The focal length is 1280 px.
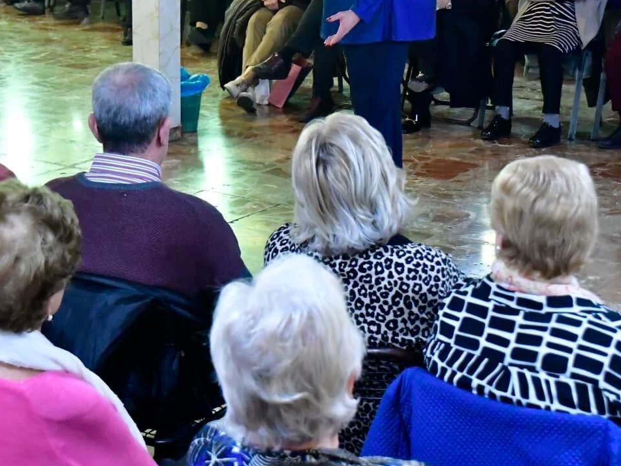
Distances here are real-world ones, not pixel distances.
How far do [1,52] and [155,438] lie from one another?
598cm

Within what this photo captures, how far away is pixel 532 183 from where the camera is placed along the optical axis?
2.20 meters

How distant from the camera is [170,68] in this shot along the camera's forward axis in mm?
5843

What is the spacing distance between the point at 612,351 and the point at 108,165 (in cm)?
122

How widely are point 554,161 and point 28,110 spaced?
4.68 m

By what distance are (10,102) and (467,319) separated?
16.3ft

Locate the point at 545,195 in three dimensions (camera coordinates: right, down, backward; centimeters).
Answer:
(40, -6, -217)

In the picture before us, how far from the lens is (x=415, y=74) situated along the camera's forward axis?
21.4 ft

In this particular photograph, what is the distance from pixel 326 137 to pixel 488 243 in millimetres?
2282

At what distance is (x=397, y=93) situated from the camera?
5010 mm

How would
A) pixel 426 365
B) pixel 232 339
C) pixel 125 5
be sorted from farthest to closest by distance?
pixel 125 5, pixel 426 365, pixel 232 339

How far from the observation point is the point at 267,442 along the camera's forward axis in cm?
160

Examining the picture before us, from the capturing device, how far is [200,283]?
2.53 m

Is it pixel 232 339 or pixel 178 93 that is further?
pixel 178 93

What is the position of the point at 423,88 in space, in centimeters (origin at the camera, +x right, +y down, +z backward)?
(56, -72, -637)

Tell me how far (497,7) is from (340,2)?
200 cm

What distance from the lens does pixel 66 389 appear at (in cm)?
178

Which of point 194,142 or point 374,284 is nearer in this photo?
point 374,284

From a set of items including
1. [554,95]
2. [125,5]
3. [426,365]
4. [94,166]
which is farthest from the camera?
[125,5]

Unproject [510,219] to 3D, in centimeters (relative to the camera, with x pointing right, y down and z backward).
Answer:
(34, -2, -219)

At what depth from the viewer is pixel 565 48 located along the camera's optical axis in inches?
244

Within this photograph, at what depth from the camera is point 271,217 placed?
490 cm
